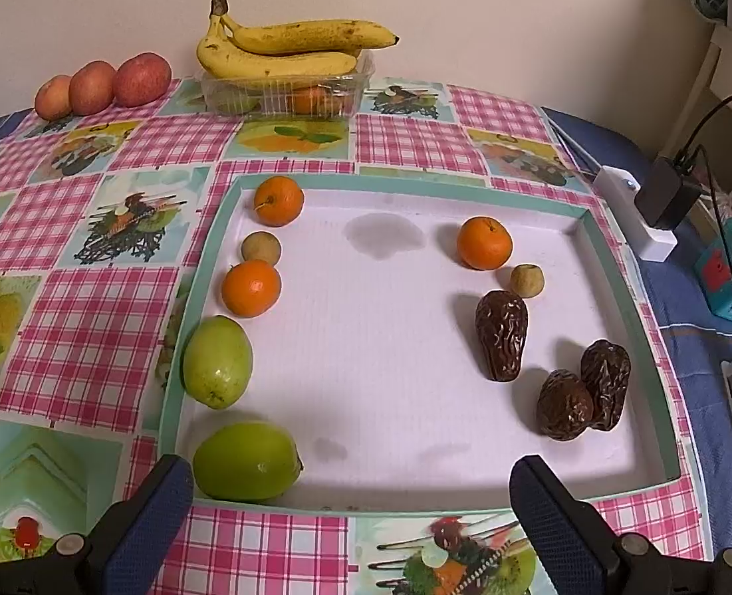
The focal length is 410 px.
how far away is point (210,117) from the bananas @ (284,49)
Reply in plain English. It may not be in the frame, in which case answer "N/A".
As the crow flies, the bananas @ (284,49) to point (210,117) is 11.3 cm.
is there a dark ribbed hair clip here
no
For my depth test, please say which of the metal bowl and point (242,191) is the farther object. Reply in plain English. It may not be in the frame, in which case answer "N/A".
N/A
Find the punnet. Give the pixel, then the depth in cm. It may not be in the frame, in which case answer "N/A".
(284,92), 37.0 cm
